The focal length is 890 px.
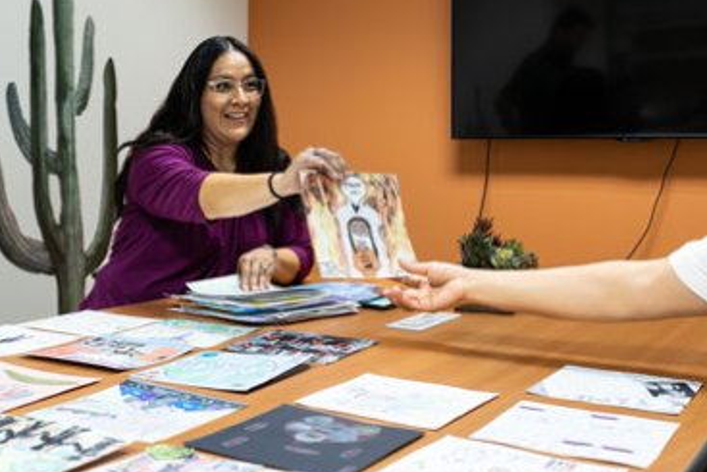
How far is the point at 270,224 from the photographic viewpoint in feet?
7.31

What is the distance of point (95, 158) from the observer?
3447mm

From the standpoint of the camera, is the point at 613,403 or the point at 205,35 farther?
the point at 205,35

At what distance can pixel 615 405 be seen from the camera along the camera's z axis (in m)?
1.23

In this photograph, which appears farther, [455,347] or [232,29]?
[232,29]

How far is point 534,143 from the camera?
11.9 ft

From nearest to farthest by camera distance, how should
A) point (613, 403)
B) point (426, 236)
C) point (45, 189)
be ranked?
point (613, 403)
point (45, 189)
point (426, 236)

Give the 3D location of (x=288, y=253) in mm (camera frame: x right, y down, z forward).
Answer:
(-154, 40, 2059)

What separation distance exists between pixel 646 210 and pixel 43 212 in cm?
225

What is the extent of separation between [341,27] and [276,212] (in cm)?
200

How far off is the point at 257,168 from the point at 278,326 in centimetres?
72

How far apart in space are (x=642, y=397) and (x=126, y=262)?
1303mm

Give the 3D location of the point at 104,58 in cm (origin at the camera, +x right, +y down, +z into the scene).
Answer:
(-98, -70, 346)

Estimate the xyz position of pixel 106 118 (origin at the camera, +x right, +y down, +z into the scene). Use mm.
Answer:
(-983, -468, 3490)

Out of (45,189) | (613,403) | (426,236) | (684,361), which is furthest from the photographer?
(426,236)

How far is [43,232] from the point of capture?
323 centimetres

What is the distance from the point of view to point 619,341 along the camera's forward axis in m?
1.65

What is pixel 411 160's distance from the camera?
391 cm

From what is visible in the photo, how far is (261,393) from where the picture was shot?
4.05 feet

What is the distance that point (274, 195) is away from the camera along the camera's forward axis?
1.84 m

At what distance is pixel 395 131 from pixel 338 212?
2.24m

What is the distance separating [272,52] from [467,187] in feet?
3.90
